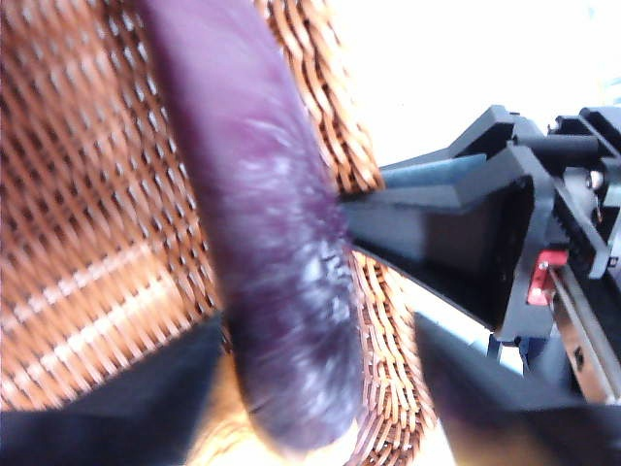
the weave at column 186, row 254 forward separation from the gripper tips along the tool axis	6.5cm
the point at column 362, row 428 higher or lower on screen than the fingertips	Lower
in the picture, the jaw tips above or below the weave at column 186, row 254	Below
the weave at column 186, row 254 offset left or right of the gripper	Left by 5.8cm
